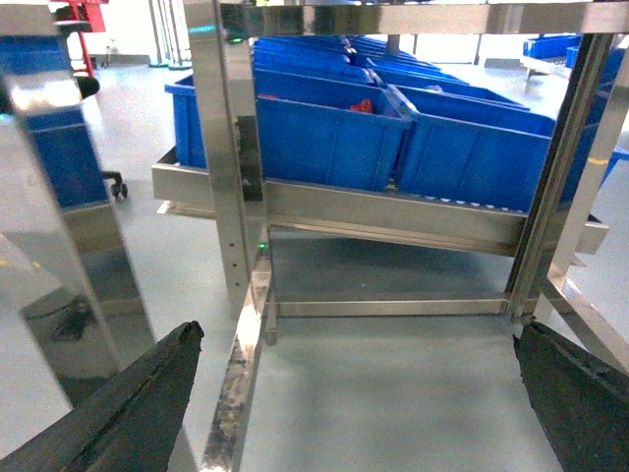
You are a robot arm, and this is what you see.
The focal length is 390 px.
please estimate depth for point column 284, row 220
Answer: approximately 33.2 inches
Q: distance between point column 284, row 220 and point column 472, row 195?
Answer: approximately 16.5 inches
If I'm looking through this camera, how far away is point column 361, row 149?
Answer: approximately 31.6 inches
